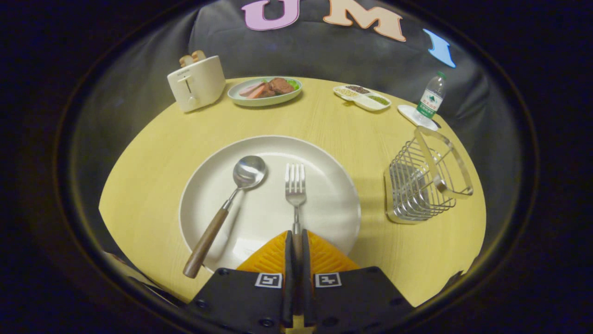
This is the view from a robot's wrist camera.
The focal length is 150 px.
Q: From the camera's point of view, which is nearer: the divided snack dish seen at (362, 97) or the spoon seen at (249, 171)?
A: the spoon
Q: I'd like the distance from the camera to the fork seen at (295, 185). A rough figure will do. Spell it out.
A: one hundred ninety-one millimetres
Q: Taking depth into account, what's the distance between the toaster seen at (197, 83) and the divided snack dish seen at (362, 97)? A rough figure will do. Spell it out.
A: four hundred sixty-four millimetres
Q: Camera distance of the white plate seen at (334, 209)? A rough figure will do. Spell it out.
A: one hundred seventy-seven millimetres
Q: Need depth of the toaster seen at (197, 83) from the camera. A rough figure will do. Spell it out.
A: two hundred sixty-three millimetres
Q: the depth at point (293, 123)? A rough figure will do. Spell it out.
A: two hundred ninety-two millimetres
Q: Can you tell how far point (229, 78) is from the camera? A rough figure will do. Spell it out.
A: five hundred eighty millimetres
